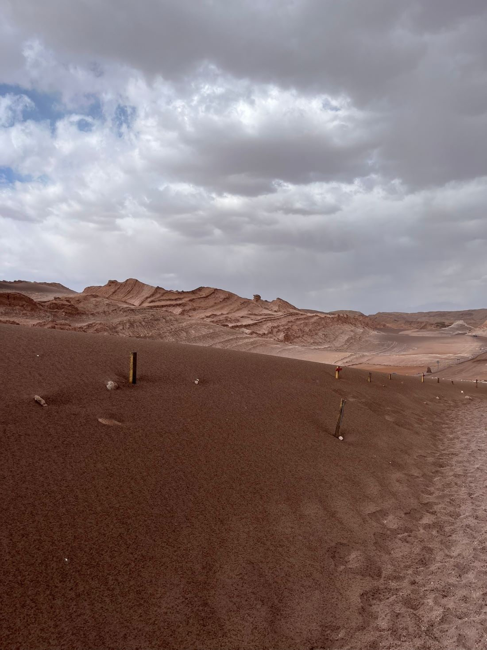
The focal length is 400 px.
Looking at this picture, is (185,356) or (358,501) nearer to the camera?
(358,501)

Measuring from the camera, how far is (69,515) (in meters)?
5.46

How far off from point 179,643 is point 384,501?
18.5 feet

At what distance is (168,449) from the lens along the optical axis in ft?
25.8

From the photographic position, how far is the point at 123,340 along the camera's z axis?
14.5m

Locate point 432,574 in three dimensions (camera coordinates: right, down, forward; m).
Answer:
(2.92, 3.85, 6.15)

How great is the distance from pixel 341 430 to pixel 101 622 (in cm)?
904

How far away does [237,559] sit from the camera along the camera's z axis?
563 cm

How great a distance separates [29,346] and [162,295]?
59.6 m

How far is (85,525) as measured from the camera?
539 cm

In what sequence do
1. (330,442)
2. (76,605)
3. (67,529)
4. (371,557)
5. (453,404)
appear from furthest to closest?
(453,404) > (330,442) > (371,557) > (67,529) > (76,605)

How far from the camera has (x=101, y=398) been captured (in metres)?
9.10

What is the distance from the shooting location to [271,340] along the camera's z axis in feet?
178

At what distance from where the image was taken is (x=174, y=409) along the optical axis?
31.8 ft

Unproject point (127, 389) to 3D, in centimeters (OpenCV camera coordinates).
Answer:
(-292, 161, 1002)

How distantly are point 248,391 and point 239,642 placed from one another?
8.44 meters

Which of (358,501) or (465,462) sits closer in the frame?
(358,501)

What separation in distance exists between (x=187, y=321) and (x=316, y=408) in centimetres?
3708

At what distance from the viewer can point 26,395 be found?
8234 mm

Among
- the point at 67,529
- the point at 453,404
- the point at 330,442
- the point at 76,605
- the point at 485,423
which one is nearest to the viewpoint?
the point at 76,605

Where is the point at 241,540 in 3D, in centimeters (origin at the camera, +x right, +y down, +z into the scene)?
(-4, 325, 602)

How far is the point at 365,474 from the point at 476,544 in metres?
2.79

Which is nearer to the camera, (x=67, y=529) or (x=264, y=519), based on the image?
(x=67, y=529)
